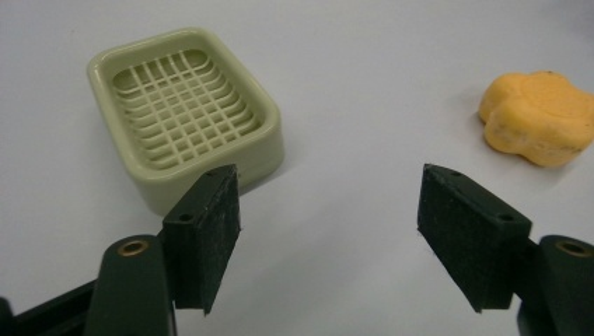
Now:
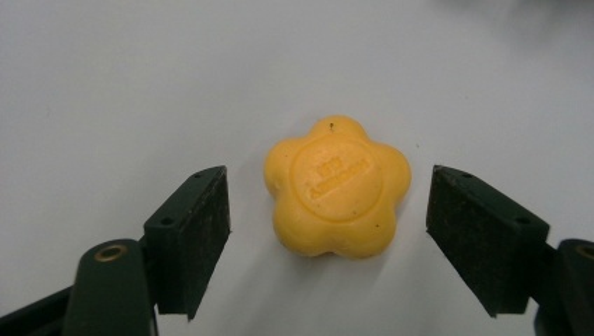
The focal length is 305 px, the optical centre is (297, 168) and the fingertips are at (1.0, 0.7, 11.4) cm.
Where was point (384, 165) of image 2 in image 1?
[588, 101]
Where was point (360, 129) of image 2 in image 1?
[567, 82]
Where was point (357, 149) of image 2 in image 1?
[567, 88]
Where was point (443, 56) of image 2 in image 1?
out of view
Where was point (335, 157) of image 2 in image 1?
[553, 87]
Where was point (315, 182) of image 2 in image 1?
[539, 94]
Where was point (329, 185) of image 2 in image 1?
[549, 98]
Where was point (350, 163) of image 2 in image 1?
[564, 92]
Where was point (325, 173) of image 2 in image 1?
[545, 92]
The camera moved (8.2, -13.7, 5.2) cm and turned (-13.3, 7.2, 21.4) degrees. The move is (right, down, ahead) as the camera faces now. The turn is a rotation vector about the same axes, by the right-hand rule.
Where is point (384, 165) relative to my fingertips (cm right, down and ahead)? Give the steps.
Match in image 1: (588, 101)
Lens distortion: small
Corrected for the turn = (588, 101) rotated by (13.3, -7.2, -21.4) degrees = (495, -66)
Parallax in y = -66 - 165 = -231 px
Pixels from centre = -66 - 168 = -234 px
Depth = (focal length · move down - pixels from centre · move ahead) / parallax = (305 · (-13.7) - (-234) · 5.2) / (-231) = (-4178.5 - (-1216.8)) / (-231) = -2961.7 / (-231) = 12.8 cm
Right of the camera = (x - centre x) · depth / focal length = (384 - 297) · 12.8 / 305 = 3.7 cm
Down from the camera = (y - centre y) · depth / focal length = (165 - 168) · 12.8 / 305 = -0.1 cm
Offset = (right, down, depth) - fingertips = (3.7, -0.1, 12.8) - (1.0, 0.7, 11.4) = (2.7, -0.8, 1.4) cm
If I closed now, would that point be between the fingertips? no
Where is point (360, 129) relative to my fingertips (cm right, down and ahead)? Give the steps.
Match in image 1: (567, 82)
Lens distortion: small
Corrected for the turn = (567, 82) rotated by (13.3, -7.2, -21.4) degrees = (473, -81)
Parallax in y = -81 - 129 = -210 px
Pixels from centre = -81 - 168 = -249 px
Depth = (focal length · move down - pixels from centre · move ahead) / parallax = (305 · (-13.7) - (-249) · 5.2) / (-210) = (-4178.5 - (-1294.8)) / (-210) = -2883.7 / (-210) = 13.7 cm
Right of the camera = (x - centre x) · depth / focal length = (360 - 297) · 13.7 / 305 = 2.8 cm
Down from the camera = (y - centre y) · depth / focal length = (129 - 168) · 13.7 / 305 = -1.8 cm
Offset = (right, down, depth) - fingertips = (2.8, -1.8, 13.7) - (1.0, 0.7, 11.4) = (1.8, -2.5, 2.3) cm
If I closed now, would that point be between the fingertips? no
